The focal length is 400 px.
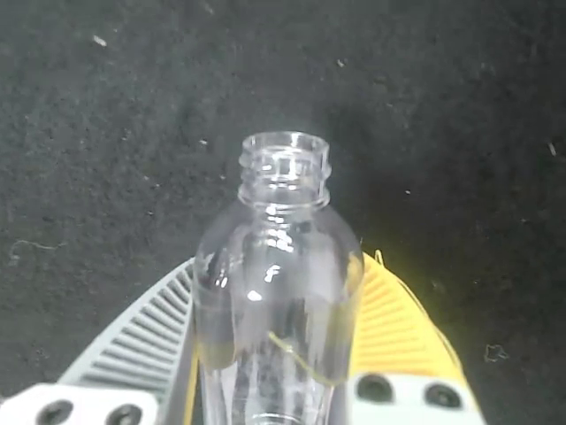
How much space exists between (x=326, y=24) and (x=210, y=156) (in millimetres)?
49

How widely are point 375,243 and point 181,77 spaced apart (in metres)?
0.08

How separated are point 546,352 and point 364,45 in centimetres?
11.2

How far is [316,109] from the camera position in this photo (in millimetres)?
114

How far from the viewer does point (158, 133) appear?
0.12m

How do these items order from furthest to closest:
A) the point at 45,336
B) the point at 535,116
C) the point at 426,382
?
the point at 45,336
the point at 535,116
the point at 426,382

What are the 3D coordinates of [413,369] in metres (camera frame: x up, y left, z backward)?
(-0.034, -0.029, -0.084)

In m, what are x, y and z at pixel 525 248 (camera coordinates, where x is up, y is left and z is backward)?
(-0.012, -0.074, -0.119)

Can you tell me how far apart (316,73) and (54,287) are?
0.391 ft

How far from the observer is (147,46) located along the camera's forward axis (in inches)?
4.53

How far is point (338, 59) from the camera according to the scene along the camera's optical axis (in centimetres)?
10.9

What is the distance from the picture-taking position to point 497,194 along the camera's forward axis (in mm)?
115

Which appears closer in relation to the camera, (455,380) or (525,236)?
(455,380)

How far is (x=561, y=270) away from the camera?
0.12 metres

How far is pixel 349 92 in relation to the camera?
0.11 m

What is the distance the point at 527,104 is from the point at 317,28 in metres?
0.06

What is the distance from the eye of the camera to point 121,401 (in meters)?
0.07

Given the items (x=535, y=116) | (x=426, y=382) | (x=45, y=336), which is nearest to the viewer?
(x=426, y=382)

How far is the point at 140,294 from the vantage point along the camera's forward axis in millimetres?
143

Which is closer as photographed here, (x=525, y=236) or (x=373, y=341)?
(x=373, y=341)

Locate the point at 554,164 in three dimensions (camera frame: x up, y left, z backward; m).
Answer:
(0.012, -0.077, -0.110)

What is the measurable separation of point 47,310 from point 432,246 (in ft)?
0.46
